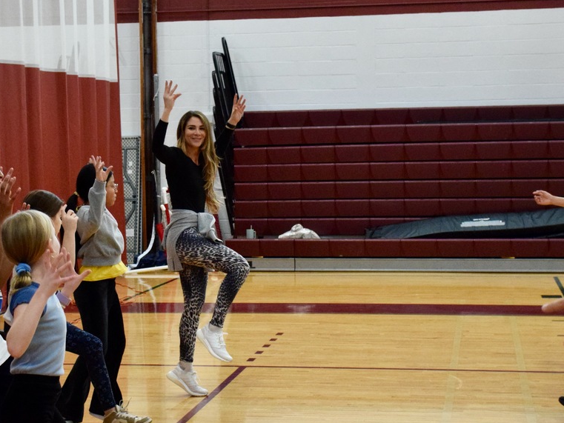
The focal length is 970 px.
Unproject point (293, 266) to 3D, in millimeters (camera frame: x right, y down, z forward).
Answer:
(142, 706, 12403)

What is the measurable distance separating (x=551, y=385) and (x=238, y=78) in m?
8.62

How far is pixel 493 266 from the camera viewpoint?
469 inches

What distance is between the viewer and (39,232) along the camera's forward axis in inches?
106

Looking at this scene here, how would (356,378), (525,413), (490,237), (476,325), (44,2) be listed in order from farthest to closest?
(490,237)
(44,2)
(476,325)
(356,378)
(525,413)

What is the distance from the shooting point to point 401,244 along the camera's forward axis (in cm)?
1213

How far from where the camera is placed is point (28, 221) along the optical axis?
2679 mm

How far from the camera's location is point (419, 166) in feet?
41.9

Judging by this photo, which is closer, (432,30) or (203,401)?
(203,401)

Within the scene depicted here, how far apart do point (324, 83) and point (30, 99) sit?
17.3 ft

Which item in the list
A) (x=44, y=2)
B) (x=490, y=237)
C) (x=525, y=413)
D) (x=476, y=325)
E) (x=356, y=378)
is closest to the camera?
(x=525, y=413)

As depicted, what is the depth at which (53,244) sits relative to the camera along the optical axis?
2.70 metres

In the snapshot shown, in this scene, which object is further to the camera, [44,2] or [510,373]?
[44,2]

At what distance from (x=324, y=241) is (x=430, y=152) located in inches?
73.4

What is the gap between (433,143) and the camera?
12807 millimetres

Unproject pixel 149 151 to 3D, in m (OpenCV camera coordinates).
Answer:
(-1.82, -0.82, 13.26)

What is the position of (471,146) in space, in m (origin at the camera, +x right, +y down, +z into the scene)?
(2.45, -0.84, 12.68)

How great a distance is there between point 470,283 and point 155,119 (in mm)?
5213

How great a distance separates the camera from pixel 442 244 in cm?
1206

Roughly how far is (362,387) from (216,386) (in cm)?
87

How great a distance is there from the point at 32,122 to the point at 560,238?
6.47m

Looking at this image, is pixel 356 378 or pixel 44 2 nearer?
pixel 356 378

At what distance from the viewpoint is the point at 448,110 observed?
13.2 metres
